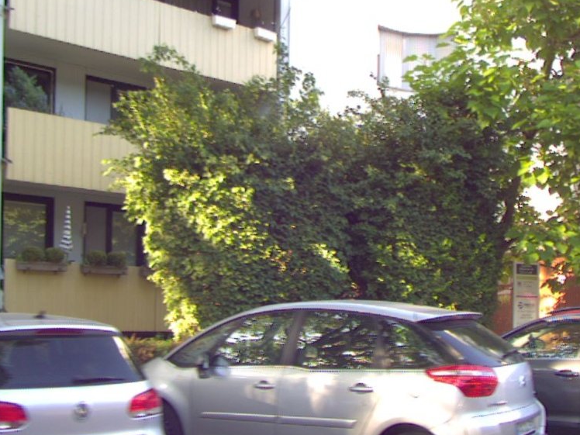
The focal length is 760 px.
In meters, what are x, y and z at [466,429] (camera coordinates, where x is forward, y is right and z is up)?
(5.82, 1.36, -1.56)

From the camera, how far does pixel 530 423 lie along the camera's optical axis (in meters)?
6.64

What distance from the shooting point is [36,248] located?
14285 mm

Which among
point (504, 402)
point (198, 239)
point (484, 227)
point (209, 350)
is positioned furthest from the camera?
point (484, 227)

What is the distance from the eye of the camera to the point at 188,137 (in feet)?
37.7

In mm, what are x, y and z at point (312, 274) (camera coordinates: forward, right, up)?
(12107, 355, -881)

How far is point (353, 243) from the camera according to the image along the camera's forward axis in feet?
42.4

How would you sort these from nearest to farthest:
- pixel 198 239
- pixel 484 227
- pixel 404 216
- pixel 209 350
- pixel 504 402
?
pixel 504 402, pixel 209 350, pixel 198 239, pixel 404 216, pixel 484 227

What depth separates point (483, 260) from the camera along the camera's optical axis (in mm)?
13700

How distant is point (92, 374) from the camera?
4968mm

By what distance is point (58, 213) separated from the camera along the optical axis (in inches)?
656

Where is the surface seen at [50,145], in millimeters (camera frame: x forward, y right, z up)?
(14864, -4689, 1348)

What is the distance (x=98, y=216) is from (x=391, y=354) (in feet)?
40.4

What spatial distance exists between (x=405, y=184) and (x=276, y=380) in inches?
270

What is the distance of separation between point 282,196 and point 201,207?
1.38 metres

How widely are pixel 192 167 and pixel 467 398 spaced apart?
6403 mm

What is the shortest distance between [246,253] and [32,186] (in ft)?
23.5

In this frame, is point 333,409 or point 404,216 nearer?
point 333,409

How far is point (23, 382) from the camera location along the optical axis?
4.64 meters

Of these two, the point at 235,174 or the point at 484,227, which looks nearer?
the point at 235,174

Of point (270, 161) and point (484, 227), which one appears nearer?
point (270, 161)

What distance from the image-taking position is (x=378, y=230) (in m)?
12.8

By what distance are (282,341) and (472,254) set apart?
746 centimetres
